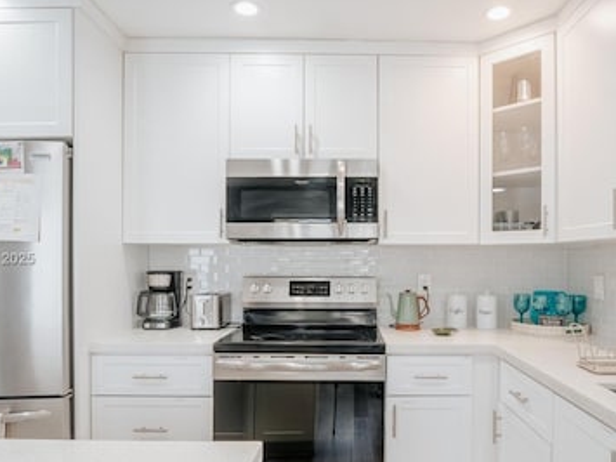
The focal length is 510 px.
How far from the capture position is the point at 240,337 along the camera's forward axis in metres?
2.50

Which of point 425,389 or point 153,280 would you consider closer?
point 425,389

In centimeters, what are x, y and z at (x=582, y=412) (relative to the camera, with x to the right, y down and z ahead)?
(78, 52, 135)

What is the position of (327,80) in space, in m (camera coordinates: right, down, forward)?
(0.11, -0.75, 2.64)

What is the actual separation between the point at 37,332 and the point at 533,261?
2.44 meters

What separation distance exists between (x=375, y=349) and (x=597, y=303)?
3.83ft

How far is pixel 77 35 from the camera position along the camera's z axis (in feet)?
7.63

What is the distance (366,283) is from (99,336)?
1314mm

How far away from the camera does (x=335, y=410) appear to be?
7.13 feet

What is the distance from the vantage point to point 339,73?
2636 millimetres

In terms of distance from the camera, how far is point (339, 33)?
257 cm

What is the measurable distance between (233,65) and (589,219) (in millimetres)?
1837

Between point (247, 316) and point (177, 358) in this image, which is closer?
point (177, 358)

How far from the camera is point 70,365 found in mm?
2236

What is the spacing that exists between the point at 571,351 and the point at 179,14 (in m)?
2.26

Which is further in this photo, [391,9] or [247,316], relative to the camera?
[247,316]

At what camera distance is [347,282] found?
277 centimetres

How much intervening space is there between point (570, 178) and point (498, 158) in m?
0.49

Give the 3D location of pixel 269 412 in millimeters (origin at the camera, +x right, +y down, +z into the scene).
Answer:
(-158, 789, 2212)

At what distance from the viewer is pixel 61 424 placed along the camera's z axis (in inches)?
86.2

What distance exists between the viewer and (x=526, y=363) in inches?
69.8
